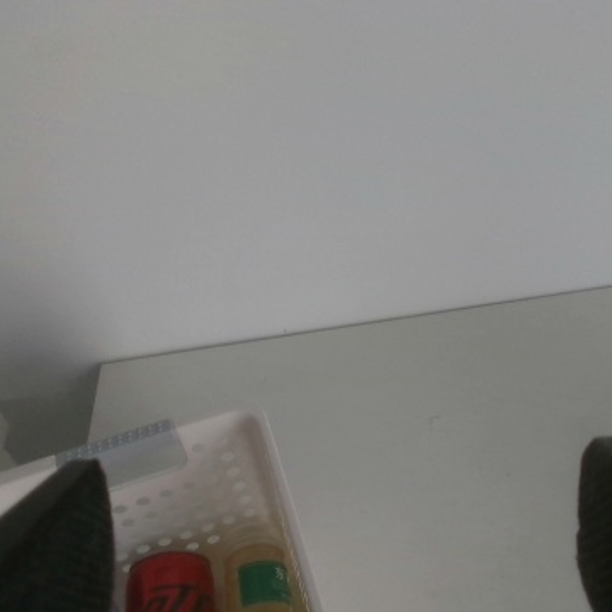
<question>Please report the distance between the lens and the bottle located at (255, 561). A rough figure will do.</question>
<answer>482 mm</answer>
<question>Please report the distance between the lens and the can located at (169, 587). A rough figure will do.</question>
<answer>473 mm</answer>
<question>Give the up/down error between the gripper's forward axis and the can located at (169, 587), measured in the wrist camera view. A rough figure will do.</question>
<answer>Down: 258 mm</answer>
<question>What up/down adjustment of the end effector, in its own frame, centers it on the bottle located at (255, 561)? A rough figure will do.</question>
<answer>Down: 250 mm</answer>
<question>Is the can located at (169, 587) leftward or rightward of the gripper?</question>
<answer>Left</answer>
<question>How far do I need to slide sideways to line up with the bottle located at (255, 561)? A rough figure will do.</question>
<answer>Left: 49 mm</answer>
